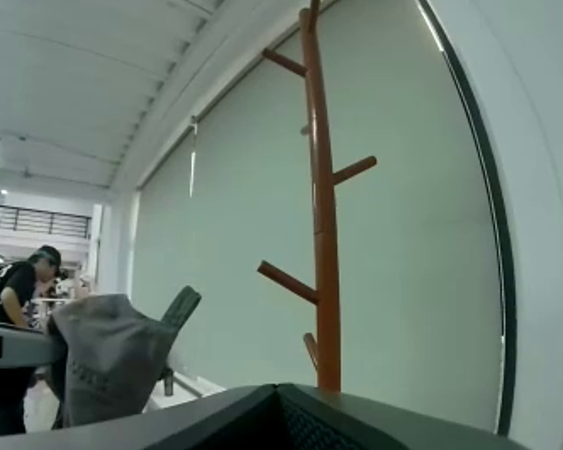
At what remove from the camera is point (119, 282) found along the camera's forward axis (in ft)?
8.84

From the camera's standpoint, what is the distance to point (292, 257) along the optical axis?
102.2cm

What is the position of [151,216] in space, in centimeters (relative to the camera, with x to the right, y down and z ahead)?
(-123.7, -9.7, 231.4)

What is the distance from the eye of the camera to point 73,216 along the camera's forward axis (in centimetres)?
418.2

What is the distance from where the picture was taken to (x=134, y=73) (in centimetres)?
164.6

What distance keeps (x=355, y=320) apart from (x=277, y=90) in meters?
1.14

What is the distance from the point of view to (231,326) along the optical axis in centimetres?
124.5

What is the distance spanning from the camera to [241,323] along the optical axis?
1.19 meters

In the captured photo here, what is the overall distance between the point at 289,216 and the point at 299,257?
181mm

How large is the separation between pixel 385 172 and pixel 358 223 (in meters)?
0.19

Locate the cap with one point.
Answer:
[107,357]

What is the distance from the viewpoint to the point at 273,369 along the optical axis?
100.2 cm

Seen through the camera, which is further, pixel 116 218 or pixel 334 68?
pixel 116 218

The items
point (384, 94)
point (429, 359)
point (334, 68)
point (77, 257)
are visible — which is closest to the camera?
point (429, 359)

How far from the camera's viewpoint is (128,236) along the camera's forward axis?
9.153 ft

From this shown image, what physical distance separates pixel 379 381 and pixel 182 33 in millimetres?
2115

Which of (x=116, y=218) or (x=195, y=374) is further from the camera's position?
(x=116, y=218)

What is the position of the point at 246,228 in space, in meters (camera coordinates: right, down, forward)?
(-0.171, 0.016, 1.254)
